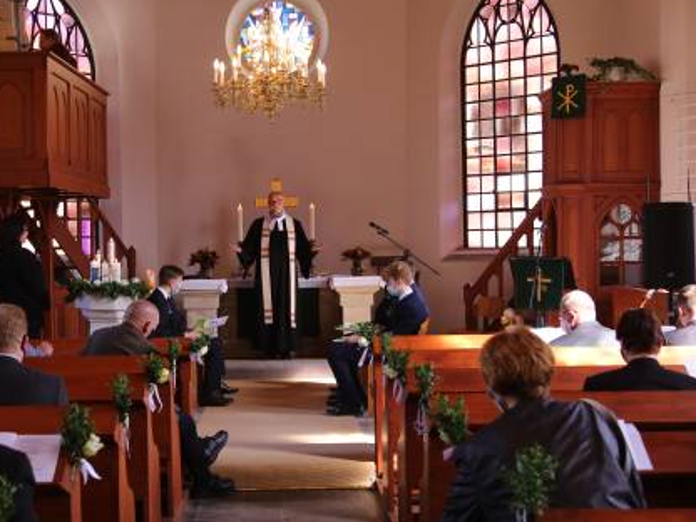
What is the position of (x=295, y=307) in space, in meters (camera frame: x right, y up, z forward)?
(-0.65, -0.56, 14.04)

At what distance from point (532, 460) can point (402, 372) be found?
121 inches

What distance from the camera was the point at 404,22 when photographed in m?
16.3

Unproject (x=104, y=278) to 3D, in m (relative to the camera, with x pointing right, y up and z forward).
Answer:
(-2.35, -0.17, 10.97)

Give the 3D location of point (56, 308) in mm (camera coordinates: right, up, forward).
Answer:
(-3270, -536, 12716)

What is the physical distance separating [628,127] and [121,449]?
29.1 ft

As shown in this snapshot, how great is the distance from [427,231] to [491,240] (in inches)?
35.0

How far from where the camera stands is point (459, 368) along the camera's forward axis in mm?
6194

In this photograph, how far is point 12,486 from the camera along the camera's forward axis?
9.21 ft

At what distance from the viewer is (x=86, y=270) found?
1281cm

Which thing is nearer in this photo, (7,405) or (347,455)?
(7,405)

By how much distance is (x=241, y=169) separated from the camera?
16.3 meters

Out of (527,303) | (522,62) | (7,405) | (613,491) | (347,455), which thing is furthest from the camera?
(522,62)

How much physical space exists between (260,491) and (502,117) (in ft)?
32.3

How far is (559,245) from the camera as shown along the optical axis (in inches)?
499

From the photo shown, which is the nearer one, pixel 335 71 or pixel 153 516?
pixel 153 516

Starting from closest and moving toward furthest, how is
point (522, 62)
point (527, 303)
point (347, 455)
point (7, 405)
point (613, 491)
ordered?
point (613, 491), point (7, 405), point (347, 455), point (527, 303), point (522, 62)

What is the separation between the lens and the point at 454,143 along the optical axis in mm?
16236

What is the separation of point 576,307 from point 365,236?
9.31 metres

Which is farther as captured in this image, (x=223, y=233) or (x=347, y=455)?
(x=223, y=233)

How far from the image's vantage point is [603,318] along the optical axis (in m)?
12.6

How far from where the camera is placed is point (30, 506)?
9.93ft

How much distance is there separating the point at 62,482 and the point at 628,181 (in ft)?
31.8
